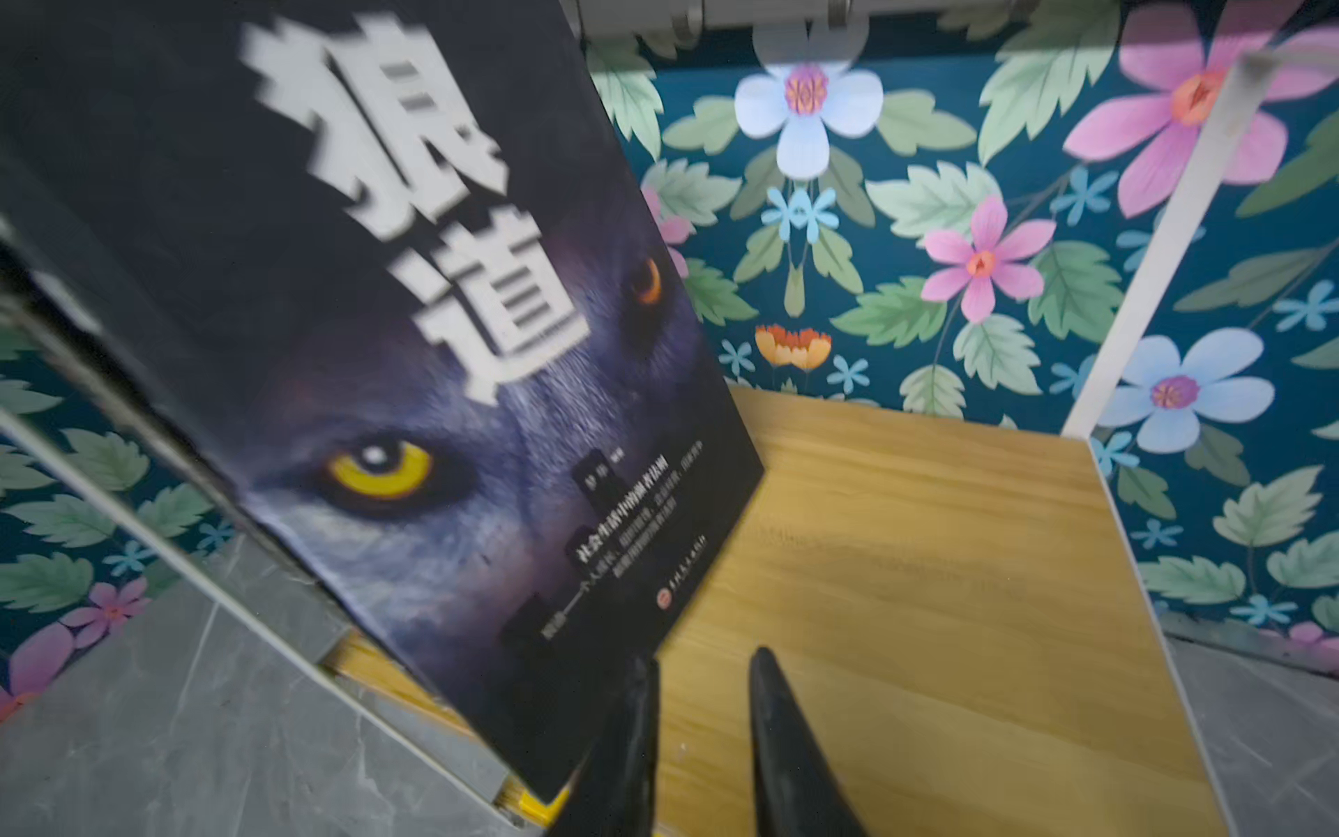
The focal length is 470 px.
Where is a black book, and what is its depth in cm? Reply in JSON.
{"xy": [398, 326], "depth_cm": 11.9}
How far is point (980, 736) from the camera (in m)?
0.146
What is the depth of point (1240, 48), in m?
0.216
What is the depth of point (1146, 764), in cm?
13.7
